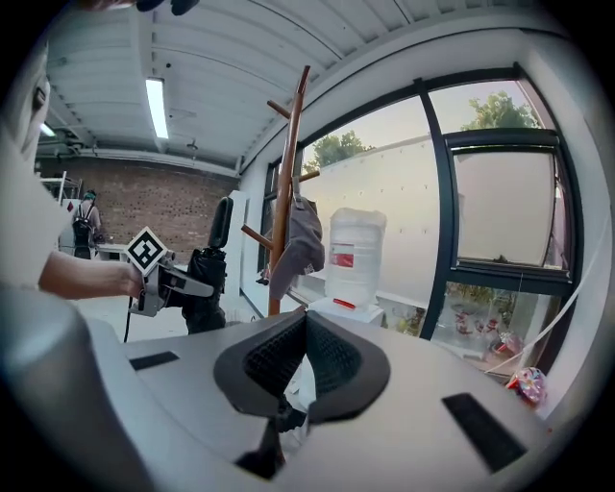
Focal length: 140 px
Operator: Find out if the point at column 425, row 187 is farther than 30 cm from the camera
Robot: Yes
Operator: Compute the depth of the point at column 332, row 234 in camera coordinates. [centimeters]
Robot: It's roughly 68.3 cm from the lens.
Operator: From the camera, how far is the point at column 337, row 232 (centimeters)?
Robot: About 64.3 cm.
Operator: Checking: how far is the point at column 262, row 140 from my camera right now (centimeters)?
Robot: Around 201.7 cm.
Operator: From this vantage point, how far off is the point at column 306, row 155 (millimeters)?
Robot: That's 1871 mm.
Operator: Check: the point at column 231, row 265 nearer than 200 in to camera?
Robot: Yes
